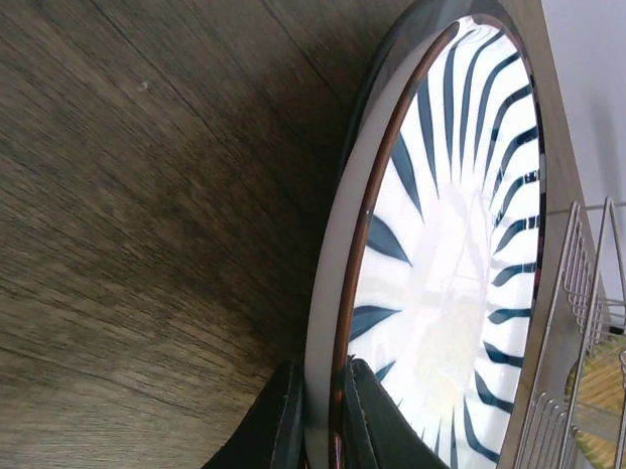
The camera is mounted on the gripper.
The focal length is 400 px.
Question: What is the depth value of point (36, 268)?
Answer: Approximately 8.3 cm.

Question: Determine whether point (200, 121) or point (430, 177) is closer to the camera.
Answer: Point (200, 121).

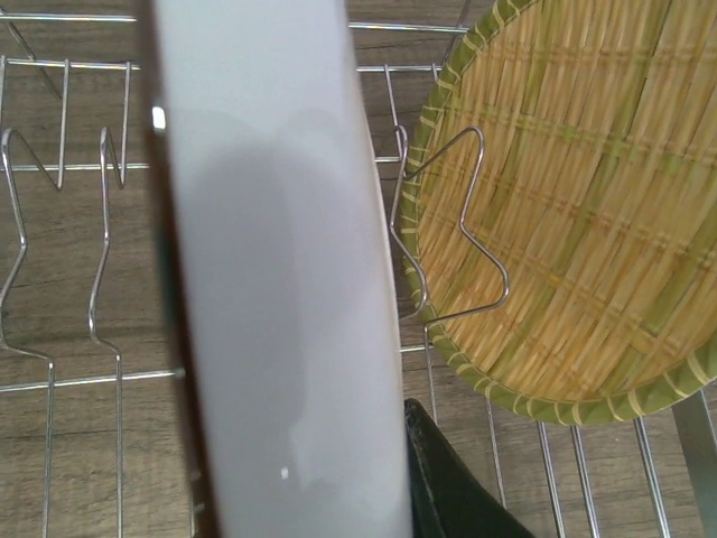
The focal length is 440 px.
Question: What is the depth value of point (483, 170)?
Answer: Approximately 21.4 cm.

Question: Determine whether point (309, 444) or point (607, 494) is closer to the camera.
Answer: Point (309, 444).

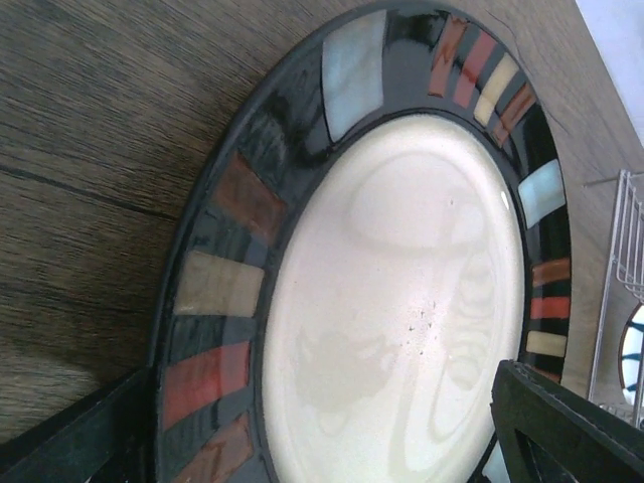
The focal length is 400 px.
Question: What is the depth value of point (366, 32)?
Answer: Approximately 10.1 cm.

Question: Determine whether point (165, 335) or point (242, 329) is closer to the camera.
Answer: Point (165, 335).

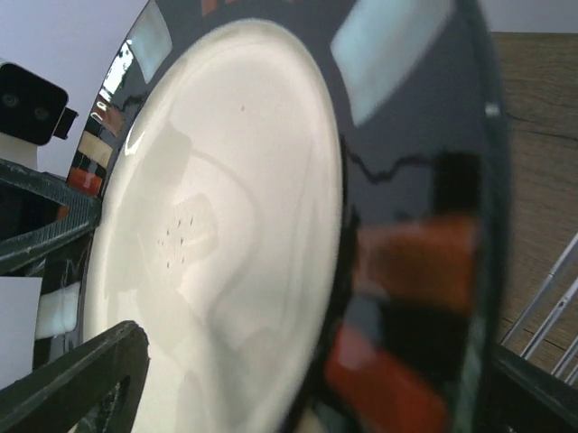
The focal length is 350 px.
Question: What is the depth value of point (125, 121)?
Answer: Approximately 18.0 cm.

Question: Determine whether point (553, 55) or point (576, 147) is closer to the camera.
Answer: Point (576, 147).

